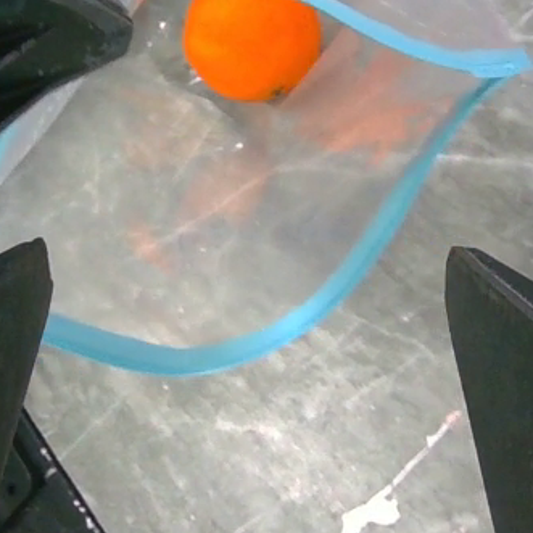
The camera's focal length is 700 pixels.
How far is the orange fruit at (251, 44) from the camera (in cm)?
38.1
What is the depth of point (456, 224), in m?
0.363
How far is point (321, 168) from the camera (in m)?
0.401
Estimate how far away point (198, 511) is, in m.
0.374
